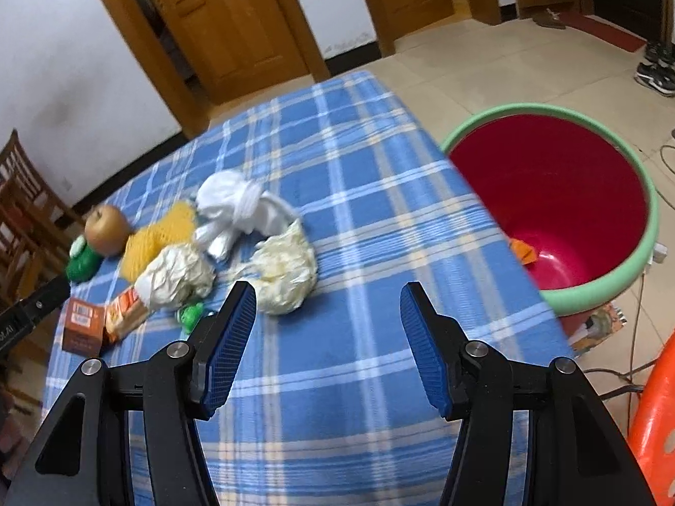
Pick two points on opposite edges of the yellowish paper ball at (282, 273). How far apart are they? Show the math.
Actual size ≈ 5.2 cm
Edges: (265, 240), (300, 306)
Apparent size = sqrt((300 - 265)^2 + (306 - 240)^2) = 75 px
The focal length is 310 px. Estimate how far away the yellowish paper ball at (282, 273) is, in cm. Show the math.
Distance from the camera = focal length * actual size / apparent size = 310 * 5.2 / 75 = 21.5 cm
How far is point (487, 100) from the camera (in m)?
1.19
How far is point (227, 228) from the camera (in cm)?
27.2
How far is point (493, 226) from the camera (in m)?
0.21
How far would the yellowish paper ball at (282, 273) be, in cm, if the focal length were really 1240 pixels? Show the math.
Distance from the camera = focal length * actual size / apparent size = 1240 * 5.2 / 75 = 86.0 cm
